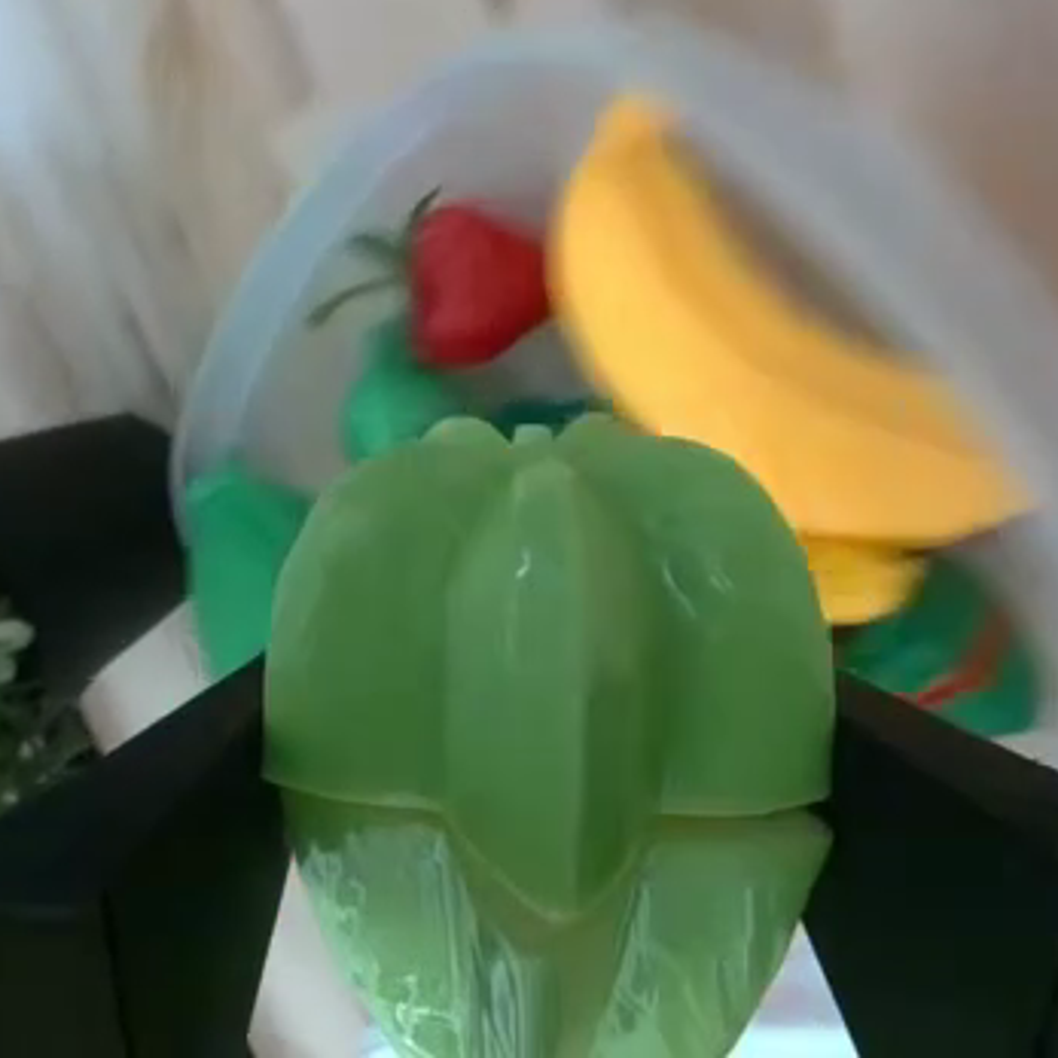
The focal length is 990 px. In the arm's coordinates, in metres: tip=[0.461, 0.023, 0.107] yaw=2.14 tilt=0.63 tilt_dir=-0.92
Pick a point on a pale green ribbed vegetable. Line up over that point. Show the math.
Pale green ribbed vegetable: pixel (547, 693)
Where the gripper would land: (518, 692)
Gap right in the image ≈ 0.014 m
Gap up in the image ≈ 0.015 m
Image right, in the arm's axes = (cos(yaw), sin(yaw)) = (cos(2.14), sin(2.14)) = (-0.539, 0.842)
Image up, in the arm's axes = (-sin(yaw), cos(yaw)) = (-0.842, -0.539)
Move = gap right × image right + gap up × image up = 0.014 × (-0.539, 0.842) + 0.015 × (-0.842, -0.539) = (-0.020, 0.004) m
New position = tip + move = (0.461, 0.023) + (-0.020, 0.004) = (0.441, 0.027) m
Distance to move = √((-0.020)² + 0.004²) = 0.02040 m
Lined up to begin with (within 0.02 m)? 0.02040 ≥ 0.02, so no
